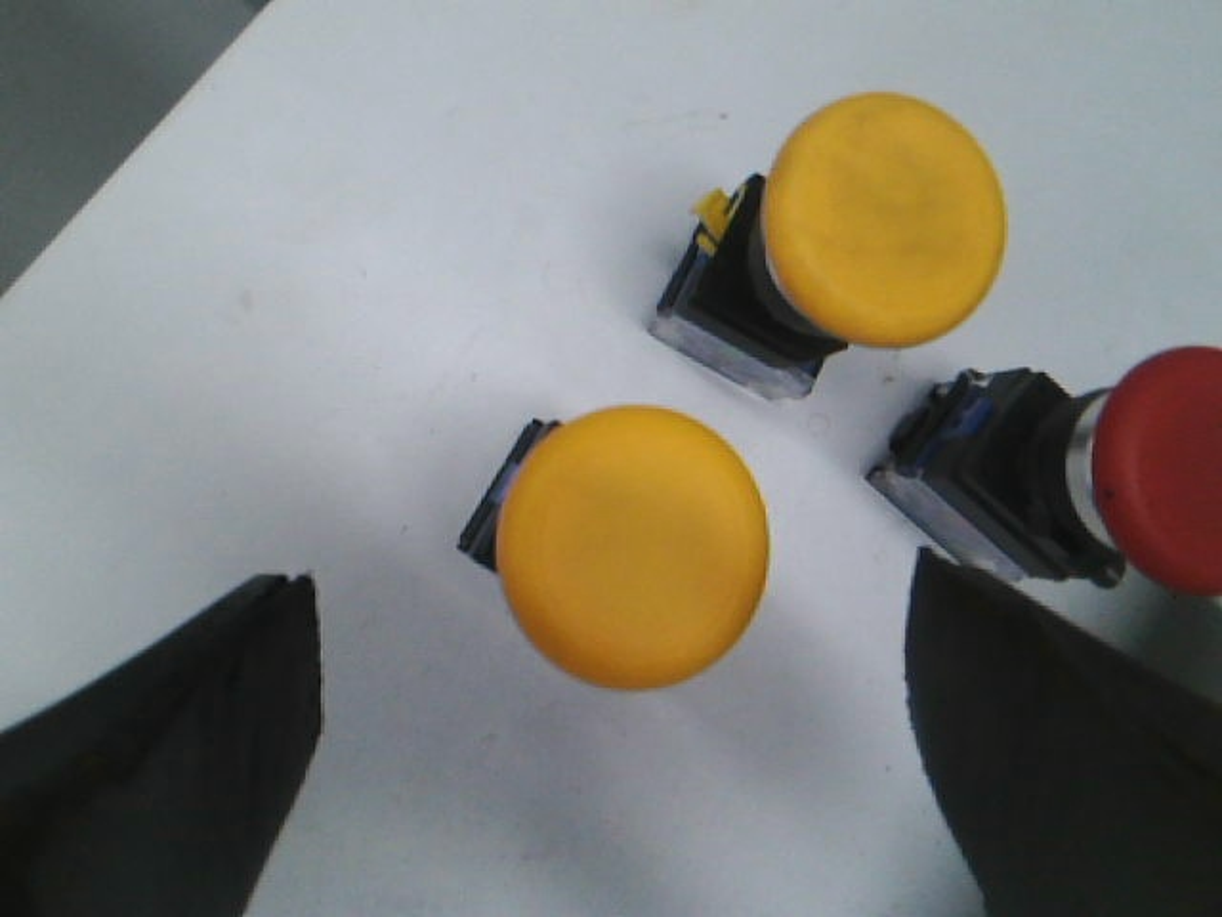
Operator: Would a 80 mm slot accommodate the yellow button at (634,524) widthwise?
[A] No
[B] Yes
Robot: B
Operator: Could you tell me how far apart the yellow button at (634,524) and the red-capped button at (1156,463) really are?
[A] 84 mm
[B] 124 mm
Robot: A
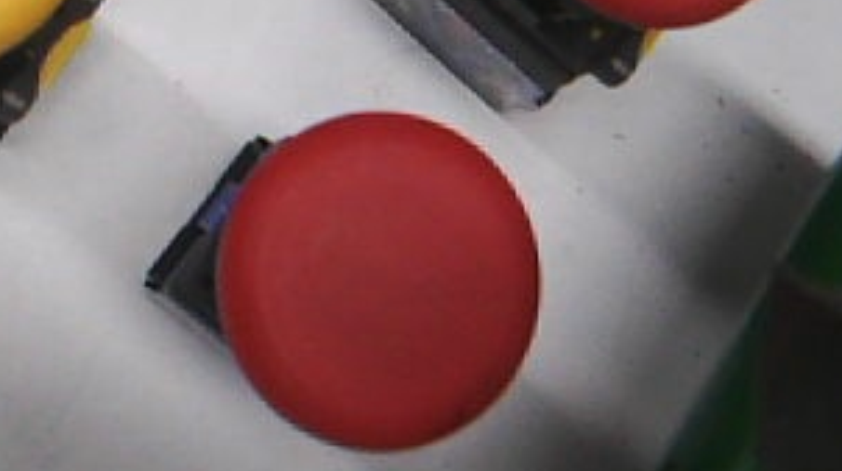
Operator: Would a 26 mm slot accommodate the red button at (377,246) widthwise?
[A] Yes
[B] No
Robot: B
